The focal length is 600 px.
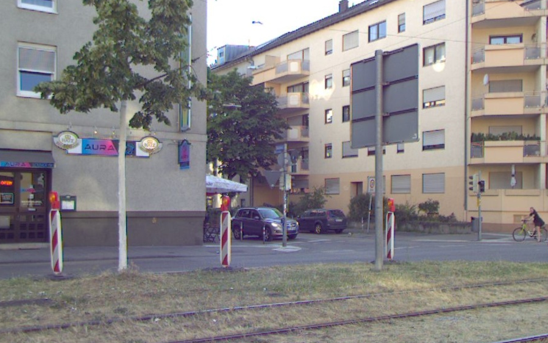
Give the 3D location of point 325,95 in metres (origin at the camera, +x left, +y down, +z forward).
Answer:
(-4.19, -6.01, 50.28)

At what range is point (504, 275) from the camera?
10.8 m

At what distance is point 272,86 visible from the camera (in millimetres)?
56102

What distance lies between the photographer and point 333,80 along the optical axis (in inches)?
1952

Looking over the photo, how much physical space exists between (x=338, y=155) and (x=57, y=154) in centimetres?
3164

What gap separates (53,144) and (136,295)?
492 inches

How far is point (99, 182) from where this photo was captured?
20166mm

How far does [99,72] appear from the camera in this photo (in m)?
9.82

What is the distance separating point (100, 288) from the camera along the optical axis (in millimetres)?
8551

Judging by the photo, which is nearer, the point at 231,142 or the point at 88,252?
the point at 88,252

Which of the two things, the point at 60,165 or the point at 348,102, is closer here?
the point at 348,102

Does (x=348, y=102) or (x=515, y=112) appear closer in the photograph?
(x=348, y=102)

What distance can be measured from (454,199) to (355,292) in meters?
31.7

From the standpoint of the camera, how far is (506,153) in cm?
3610

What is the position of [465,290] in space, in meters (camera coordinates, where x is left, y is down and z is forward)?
(-2.98, 1.78, 9.39)

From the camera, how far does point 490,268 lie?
39.1ft

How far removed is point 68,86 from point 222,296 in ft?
12.5

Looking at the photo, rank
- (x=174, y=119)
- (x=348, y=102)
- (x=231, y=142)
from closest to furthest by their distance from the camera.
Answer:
(x=348, y=102) < (x=174, y=119) < (x=231, y=142)

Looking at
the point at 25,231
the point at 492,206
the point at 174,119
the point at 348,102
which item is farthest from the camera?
the point at 492,206

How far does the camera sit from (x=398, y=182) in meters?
43.1

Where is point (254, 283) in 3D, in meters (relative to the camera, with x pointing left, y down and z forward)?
(0.32, 1.70, 9.41)

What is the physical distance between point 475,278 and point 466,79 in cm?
2918

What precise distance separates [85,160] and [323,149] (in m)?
32.3
